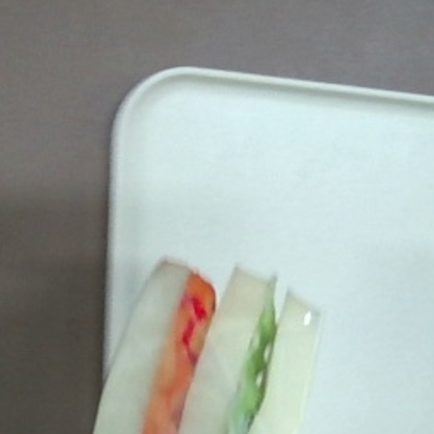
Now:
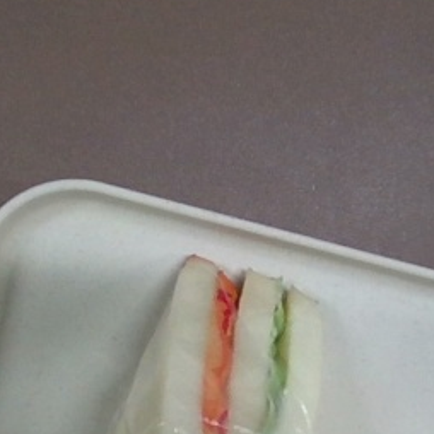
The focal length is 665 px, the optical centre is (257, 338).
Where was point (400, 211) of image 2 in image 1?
[399, 55]
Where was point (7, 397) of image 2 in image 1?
[147, 229]
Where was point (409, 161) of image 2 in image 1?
[401, 16]
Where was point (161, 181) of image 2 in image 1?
[229, 60]
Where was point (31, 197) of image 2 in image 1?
[144, 88]
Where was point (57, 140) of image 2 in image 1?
[153, 41]
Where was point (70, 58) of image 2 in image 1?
out of view
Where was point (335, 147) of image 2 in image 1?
[348, 15]
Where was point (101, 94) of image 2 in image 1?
[178, 1]
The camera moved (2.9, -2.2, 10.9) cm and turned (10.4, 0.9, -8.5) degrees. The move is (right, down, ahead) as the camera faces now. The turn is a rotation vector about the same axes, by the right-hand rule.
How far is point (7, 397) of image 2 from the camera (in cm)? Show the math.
Match in image 1: (147, 229)
Lens distortion: small
Corrected for the turn = (147, 229) rotated by (-10.4, -0.9, 8.5) degrees = (146, 335)
Parallax in x = 146 − 7 = 139 px
Pixels from centre = 146 − 257 = -111 px
Depth = (focal length × move right − pixels from centre × move ahead) ÷ parallax = (665 × 2.9 − (-111) × 10.9) ÷ 139 = (1928.5 − (-1209.9)) ÷ 139 = 3138.4 ÷ 139 = 22.6 cm
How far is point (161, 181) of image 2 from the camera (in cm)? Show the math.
Match in image 1: (229, 60)
Lens distortion: small
Corrected for the turn = (229, 60) rotated by (-10.4, -0.9, 8.5) degrees = (251, 191)
Parallax in x = 251 − 161 = 90 px
Pixels from centre = 251 − 257 = -6 px
Depth = (focal length × move right − pixels from centre × move ahead) ÷ parallax = (665 × 2.9 − (-6) × 10.9) ÷ 90 = (1928.5 − (-65.4)) ÷ 90 = 1993.9 ÷ 90 = 22.2 cm
